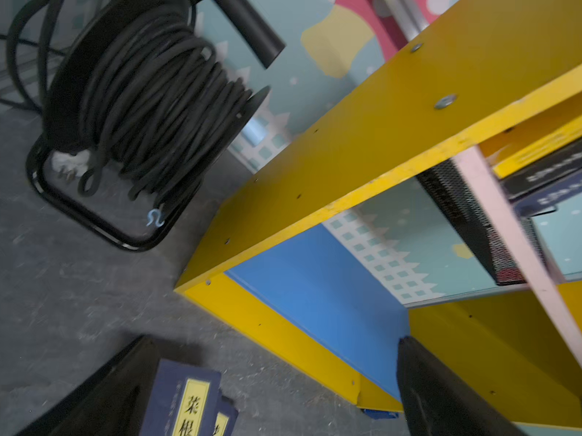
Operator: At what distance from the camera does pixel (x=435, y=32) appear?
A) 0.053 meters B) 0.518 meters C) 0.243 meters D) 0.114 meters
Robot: C)
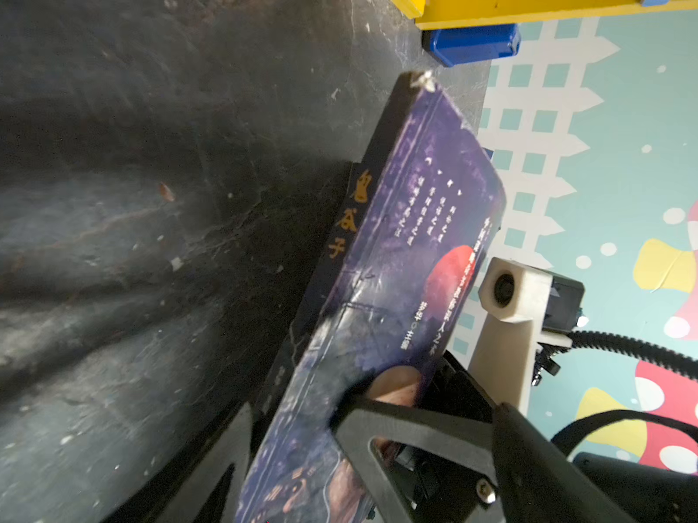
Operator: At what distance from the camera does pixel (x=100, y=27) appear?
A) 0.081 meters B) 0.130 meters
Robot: A)
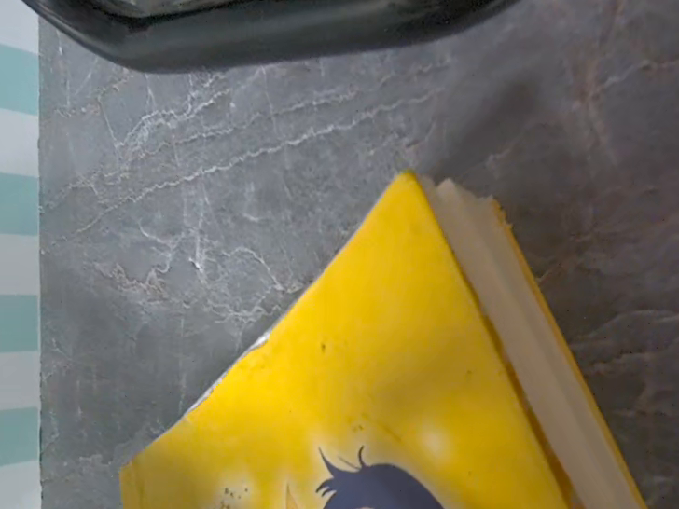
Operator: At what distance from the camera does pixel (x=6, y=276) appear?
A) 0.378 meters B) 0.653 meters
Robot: A)
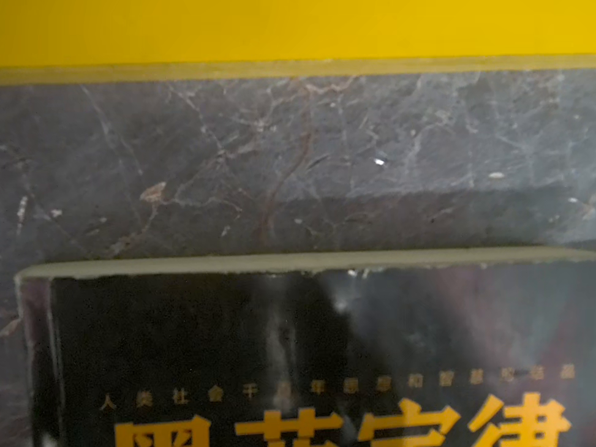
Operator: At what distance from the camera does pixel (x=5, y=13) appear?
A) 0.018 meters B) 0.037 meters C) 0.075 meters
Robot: C)
